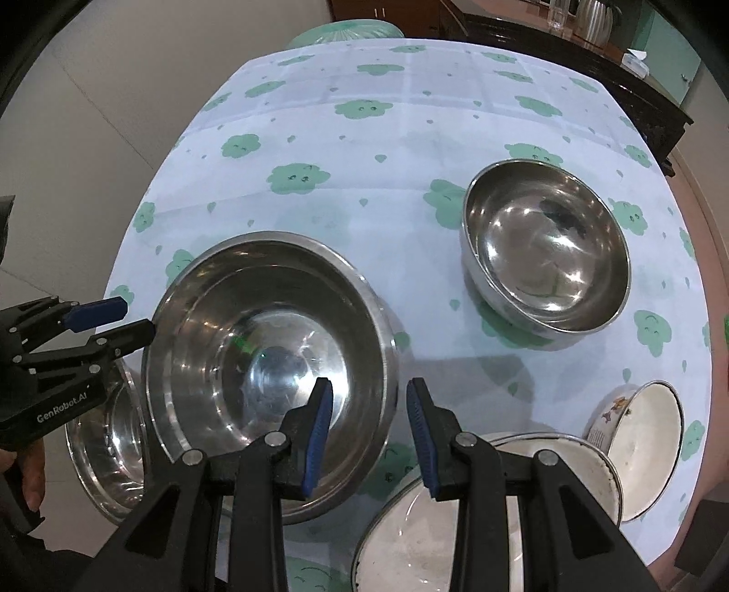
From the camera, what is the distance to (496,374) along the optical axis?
0.586 ft

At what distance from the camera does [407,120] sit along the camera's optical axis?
0.832 feet

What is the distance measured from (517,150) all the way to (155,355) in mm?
378

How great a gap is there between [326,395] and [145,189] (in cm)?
76.2

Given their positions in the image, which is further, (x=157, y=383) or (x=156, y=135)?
(x=156, y=135)

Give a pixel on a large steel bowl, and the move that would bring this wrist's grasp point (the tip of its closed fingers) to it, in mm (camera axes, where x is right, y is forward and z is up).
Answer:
(269,364), offset (-74, 70, -2)

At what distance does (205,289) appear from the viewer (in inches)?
7.07

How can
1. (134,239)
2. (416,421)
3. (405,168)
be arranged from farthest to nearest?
(134,239) → (405,168) → (416,421)

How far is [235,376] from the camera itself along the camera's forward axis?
7.81 inches

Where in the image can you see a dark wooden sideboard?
(592, 49)

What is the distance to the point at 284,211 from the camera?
23.7 centimetres

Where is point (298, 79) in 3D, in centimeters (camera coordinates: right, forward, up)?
(-10.8, 31.6, 36.8)

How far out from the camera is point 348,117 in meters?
0.266

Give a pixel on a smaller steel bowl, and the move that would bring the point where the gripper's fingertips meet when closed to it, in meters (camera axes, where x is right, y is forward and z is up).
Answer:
(547,258), offset (0.127, 0.037, 0.075)

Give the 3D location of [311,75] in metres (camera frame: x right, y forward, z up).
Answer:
(-0.087, 0.314, 0.372)

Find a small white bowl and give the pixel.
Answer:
(642, 442)

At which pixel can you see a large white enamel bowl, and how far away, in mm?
(416, 540), 150 mm

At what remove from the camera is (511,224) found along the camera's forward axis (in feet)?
0.565

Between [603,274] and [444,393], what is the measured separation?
0.142m

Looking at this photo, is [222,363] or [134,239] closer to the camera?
[222,363]

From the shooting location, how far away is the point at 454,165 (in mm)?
228

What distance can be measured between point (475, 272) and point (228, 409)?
0.201 metres
